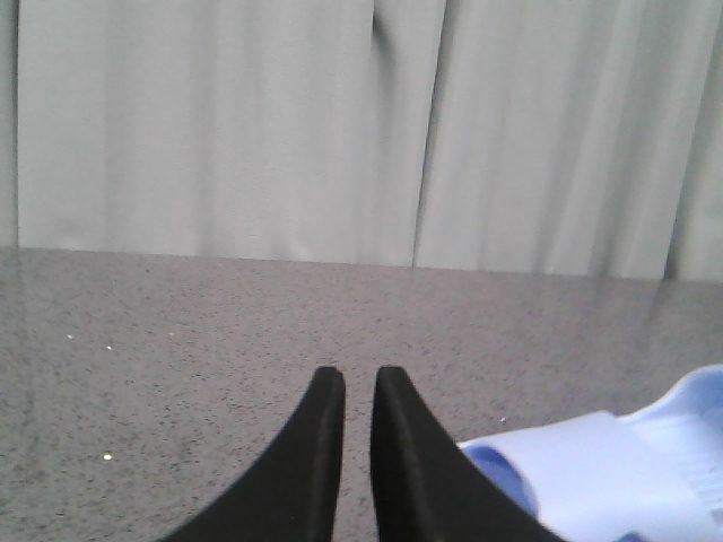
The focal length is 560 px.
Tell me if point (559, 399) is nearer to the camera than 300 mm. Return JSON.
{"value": false}
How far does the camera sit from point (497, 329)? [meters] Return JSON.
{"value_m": 0.556}
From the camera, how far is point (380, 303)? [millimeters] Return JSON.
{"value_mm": 573}
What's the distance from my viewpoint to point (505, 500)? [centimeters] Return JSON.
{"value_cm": 7.1}
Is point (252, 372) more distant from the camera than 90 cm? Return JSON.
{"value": false}
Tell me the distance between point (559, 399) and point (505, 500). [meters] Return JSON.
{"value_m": 0.406}
